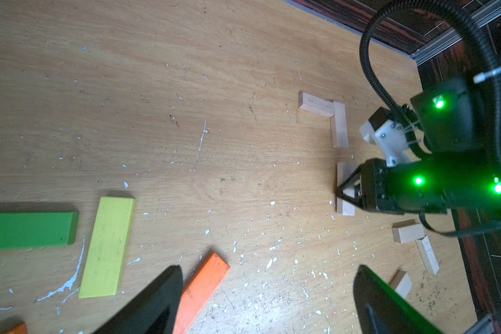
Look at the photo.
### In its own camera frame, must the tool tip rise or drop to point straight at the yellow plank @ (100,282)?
down

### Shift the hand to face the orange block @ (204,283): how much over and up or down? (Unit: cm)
left by 6.9, then down by 12.4

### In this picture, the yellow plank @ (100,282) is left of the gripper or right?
left

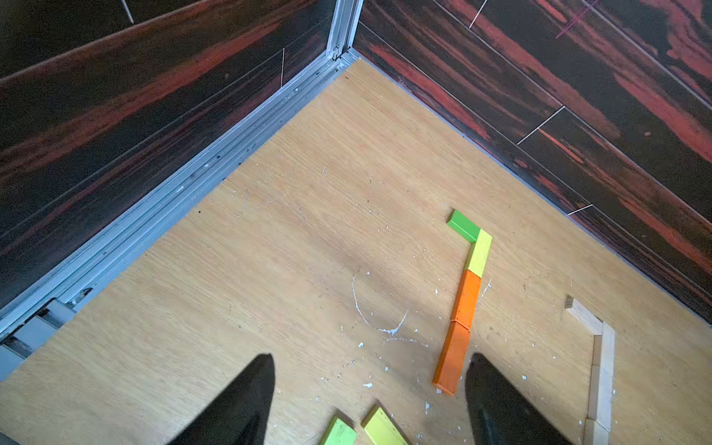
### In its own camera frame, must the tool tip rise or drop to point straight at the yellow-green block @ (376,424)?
down

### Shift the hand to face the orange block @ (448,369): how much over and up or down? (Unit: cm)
right by 11.9, then down by 24.4

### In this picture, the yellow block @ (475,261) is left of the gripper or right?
right

